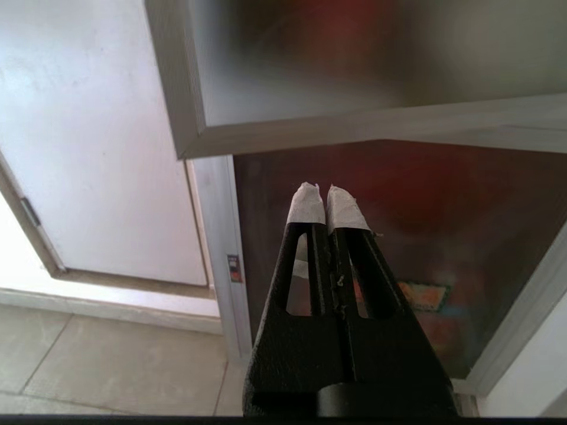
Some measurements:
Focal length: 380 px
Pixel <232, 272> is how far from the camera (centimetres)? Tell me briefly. 83.8 cm or so.
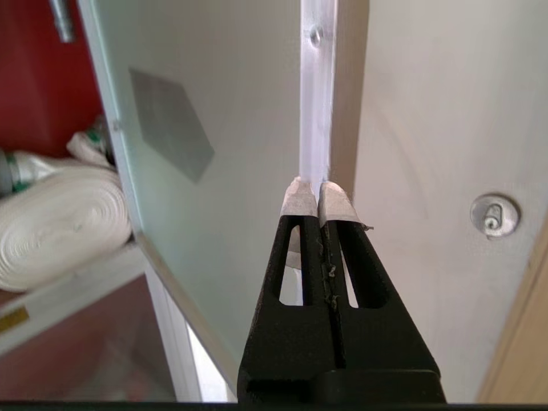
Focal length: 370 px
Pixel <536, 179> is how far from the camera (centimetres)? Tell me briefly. 27.3 cm or so.
